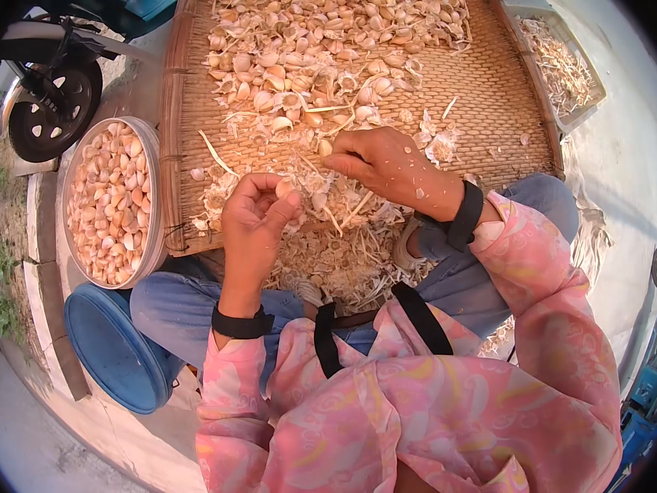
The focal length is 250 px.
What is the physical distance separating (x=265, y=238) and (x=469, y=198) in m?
0.196

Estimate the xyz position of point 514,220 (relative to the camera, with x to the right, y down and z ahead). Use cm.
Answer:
(18.9, -2.7, 20.5)

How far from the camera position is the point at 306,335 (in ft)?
1.226

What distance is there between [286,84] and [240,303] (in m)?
0.310

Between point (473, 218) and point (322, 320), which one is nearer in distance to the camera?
point (473, 218)

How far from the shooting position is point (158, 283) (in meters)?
0.345

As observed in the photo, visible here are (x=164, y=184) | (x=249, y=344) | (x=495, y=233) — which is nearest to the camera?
(x=495, y=233)

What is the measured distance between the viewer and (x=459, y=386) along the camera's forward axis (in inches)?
7.44

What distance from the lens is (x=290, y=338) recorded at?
0.365 m

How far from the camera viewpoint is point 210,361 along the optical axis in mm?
234

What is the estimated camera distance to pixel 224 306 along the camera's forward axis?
0.755 feet

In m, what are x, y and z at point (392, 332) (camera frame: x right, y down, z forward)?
(0.082, 0.110, 0.304)

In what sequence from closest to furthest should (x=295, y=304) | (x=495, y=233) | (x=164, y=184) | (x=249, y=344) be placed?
(x=495, y=233), (x=249, y=344), (x=164, y=184), (x=295, y=304)

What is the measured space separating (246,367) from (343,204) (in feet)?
0.781

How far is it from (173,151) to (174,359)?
1.347ft

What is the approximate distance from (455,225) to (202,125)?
351mm

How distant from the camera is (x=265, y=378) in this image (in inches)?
14.41

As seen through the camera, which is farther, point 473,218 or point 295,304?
point 295,304

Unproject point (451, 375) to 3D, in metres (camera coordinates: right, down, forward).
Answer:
(0.121, 0.125, 0.202)

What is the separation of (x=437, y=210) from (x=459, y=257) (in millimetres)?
147

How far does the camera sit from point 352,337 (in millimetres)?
342

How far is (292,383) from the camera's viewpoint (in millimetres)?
326
